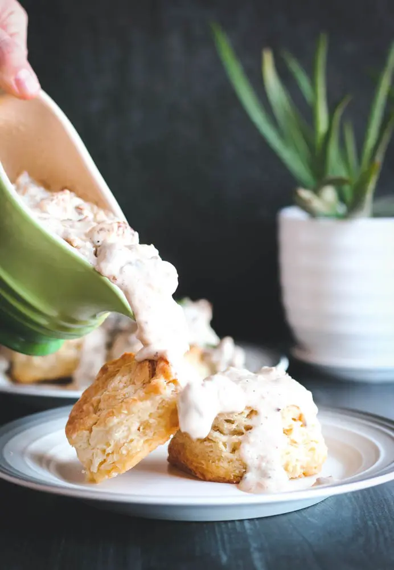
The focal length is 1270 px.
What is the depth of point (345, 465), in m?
0.574
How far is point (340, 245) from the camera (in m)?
0.777
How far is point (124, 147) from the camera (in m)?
0.926
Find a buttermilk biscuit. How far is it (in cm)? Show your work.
Position in the image: (229, 443)
Edges: (169, 454), (324, 442)
Size in the image = √((324 - 169)² + (454 - 442)²) = 155 px
Physical size ≈ 6.8 cm
Depth = focal length × physical size / size in the image = 1270 × 6.8 / 155 = 55.7 cm
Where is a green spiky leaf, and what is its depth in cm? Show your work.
Position in the image: (258, 109)
Edges: (211, 24), (306, 185)
Size in the image = √((306 - 211)² + (185 - 24)²) = 187 px
Physical size ≈ 11.8 cm
Depth = focal length × physical size / size in the image = 1270 × 11.8 / 187 = 80.1 cm
